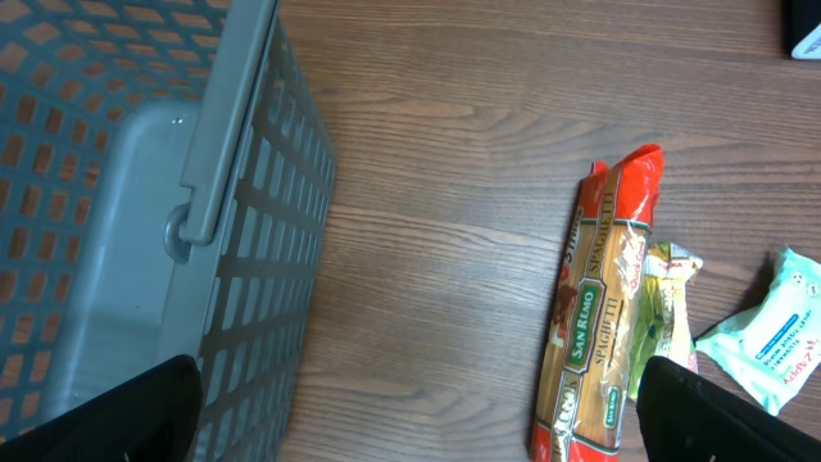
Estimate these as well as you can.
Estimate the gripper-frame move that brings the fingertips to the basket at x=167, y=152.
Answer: left by 25.5 centimeters / down by 4.3 centimeters / forward by 35.3 centimeters
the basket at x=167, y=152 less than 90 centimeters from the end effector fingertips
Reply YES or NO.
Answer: YES
